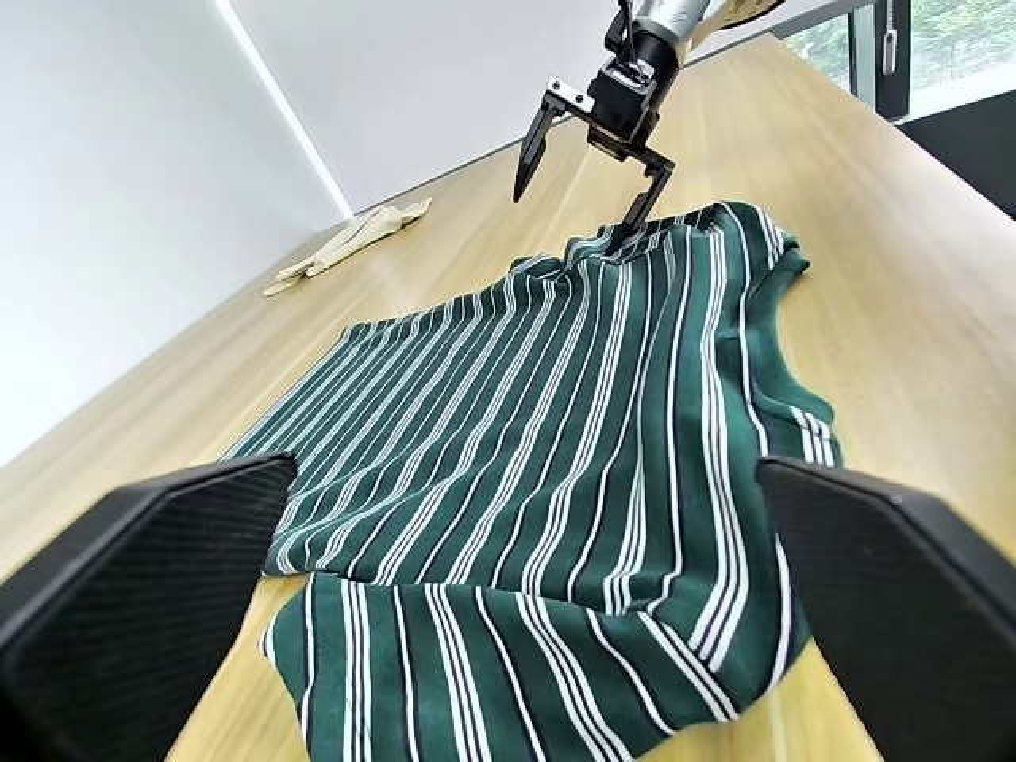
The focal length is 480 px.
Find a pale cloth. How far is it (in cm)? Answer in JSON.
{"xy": [383, 221], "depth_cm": 79.8}
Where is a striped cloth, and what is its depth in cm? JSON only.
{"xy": [527, 516], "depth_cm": 20.9}
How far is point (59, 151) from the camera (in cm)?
66.6
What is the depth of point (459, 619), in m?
0.176
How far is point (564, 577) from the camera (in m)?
0.177
